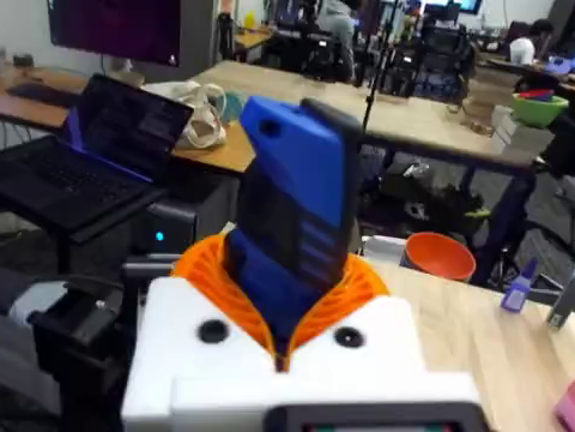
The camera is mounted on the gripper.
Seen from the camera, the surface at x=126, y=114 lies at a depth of 3.2 feet.
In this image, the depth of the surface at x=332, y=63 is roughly 8.8 feet.
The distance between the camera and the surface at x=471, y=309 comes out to 2.7 feet.
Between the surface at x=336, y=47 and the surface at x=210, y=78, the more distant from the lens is the surface at x=336, y=47.
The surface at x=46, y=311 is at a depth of 1.2 feet.
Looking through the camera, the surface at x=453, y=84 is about 16.6 feet away.
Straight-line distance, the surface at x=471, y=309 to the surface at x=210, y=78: 6.0 feet.
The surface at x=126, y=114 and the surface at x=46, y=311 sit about 2.3 feet from each other.
